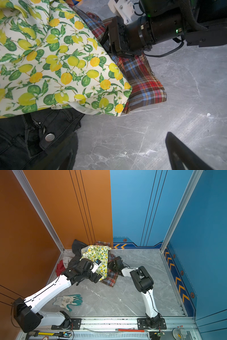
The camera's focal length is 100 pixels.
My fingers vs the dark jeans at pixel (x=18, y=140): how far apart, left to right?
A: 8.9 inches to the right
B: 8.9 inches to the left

B: 8.9 inches to the left

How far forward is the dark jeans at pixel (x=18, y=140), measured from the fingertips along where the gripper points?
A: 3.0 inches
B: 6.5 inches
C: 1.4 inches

A: 3.0 inches

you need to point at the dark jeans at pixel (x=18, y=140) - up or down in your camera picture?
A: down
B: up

A: down

